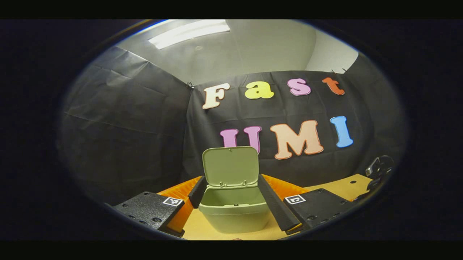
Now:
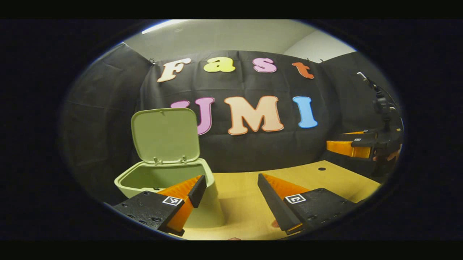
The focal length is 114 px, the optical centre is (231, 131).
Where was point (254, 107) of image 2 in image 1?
[297, 133]
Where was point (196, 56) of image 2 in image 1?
[233, 80]
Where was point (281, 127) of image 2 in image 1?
[321, 149]
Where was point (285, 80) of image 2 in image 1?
[321, 100]
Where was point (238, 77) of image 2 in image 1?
[278, 102]
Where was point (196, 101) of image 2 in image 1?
[245, 129]
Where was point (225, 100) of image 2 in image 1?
[271, 128]
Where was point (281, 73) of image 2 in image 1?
[315, 94]
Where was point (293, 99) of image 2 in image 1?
[331, 120]
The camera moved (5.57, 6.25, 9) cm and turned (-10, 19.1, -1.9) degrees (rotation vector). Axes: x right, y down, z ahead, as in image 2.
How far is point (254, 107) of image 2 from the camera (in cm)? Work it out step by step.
Match in image 1: (297, 133)
Lens distortion: too large to triangulate
Estimated depth ≈ 68.7 cm
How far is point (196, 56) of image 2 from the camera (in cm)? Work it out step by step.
Match in image 1: (233, 80)
Lens distortion: too large to triangulate
Estimated depth ≈ 78.7 cm
